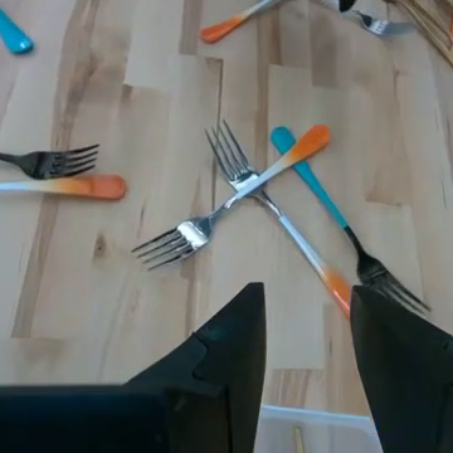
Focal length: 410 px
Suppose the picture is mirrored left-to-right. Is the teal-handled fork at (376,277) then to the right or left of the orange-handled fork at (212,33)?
Left
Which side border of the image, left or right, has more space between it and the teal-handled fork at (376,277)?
Left
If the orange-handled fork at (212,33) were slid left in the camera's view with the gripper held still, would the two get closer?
No
